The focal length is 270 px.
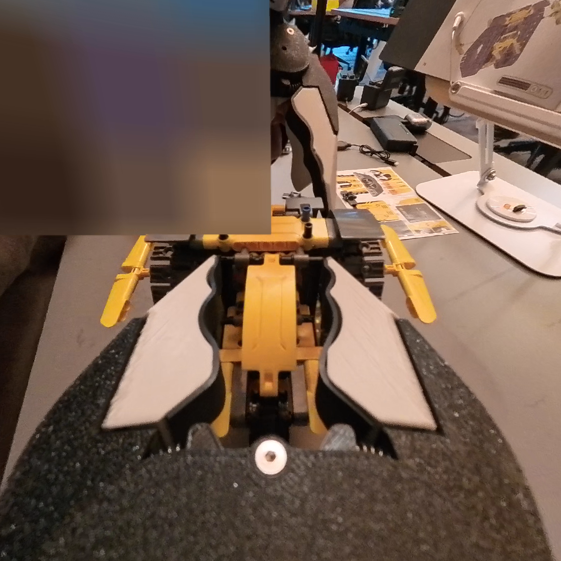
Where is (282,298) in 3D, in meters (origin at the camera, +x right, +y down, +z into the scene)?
(0.001, 0.009, 0.127)

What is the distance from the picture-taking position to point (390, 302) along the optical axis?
0.284 metres

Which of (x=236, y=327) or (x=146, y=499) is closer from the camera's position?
(x=146, y=499)

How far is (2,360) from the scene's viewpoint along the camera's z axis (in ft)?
0.686

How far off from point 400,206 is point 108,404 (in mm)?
431

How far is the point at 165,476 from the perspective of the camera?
0.048 m

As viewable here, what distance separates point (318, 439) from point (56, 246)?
354 mm

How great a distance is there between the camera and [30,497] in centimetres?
4.8

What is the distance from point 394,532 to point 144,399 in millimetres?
57

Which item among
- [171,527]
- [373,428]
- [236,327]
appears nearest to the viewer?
[171,527]

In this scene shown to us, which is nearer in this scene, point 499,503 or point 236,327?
point 499,503

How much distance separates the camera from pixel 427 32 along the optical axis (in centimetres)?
36.9

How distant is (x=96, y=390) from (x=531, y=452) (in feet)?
0.904

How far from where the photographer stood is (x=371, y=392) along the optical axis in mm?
68

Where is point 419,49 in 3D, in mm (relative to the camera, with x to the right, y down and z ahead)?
(189, -314, 377)

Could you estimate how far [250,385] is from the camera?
133mm

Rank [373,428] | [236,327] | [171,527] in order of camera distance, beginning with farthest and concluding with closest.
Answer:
[236,327] → [373,428] → [171,527]

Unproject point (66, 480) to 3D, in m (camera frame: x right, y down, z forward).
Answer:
(-0.041, 0.039, 0.051)

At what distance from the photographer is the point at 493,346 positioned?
0.252 meters

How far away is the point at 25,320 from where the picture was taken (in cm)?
24.1

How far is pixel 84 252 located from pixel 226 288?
10.26 inches

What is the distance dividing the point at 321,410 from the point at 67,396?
0.066 metres

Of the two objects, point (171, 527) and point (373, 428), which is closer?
point (171, 527)
